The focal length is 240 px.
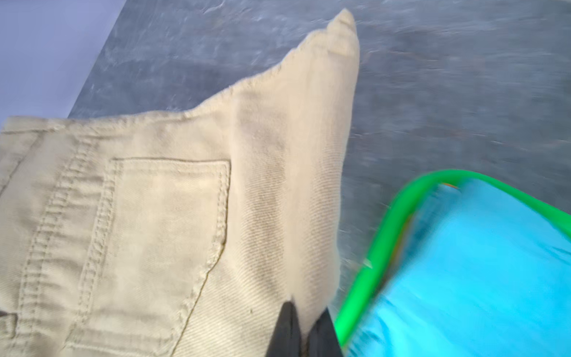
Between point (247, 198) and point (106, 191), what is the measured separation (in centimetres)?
11.0

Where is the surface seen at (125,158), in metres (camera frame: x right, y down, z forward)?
(-0.113, -0.013, 0.182)

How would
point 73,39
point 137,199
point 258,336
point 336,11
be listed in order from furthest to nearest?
point 73,39
point 336,11
point 137,199
point 258,336

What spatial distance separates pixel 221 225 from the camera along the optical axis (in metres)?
0.15

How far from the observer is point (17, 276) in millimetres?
153

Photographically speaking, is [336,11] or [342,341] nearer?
[342,341]

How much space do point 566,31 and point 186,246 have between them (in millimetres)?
498

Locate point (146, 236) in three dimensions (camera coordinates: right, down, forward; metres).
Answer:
(-0.087, 0.034, 0.159)

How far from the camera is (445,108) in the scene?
1.037ft

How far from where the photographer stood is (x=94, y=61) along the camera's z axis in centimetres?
50.4

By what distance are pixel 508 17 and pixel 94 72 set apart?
0.68 m

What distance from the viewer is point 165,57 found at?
1.463 ft

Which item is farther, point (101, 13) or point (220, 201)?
point (101, 13)

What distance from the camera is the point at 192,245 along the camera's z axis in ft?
0.49

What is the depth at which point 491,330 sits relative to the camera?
6.57 inches

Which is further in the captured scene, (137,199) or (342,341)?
(342,341)

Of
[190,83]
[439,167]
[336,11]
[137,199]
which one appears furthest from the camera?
[190,83]

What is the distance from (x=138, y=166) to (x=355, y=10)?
372 millimetres

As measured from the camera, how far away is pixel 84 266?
15.7 cm

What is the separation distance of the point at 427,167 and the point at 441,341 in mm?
198

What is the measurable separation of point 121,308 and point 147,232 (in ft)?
0.13

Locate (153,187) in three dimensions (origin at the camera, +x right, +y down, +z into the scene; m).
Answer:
(-0.087, 0.005, 0.169)

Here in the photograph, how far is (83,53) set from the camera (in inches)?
19.37
